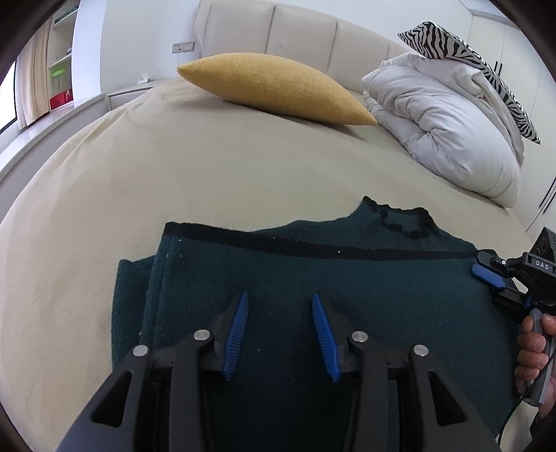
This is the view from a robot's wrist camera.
From this vantage point, how far off is the surface at (150, 312) in cm? No need to be exact. Don't use digits.

Nine centimetres.

Tell which is farther away: the surface at (204, 158) or the surface at (182, 387).

The surface at (204, 158).

Compute the depth of the surface at (343, 80) in camera coordinates. Give it in cm. No need to be exact. Don't use digits.

One hundred eleven centimetres.

From the camera, how far is the surface at (246, 241) in cm? No need to be exact. Don't use digits.

Thirteen centimetres.

Has the surface at (266, 135) got more than 70 centimetres of space between it and the camera?

No.

What is the depth value of the surface at (288, 241) in cm? No need to be exact. Don't use digits.

Fourteen centimetres.

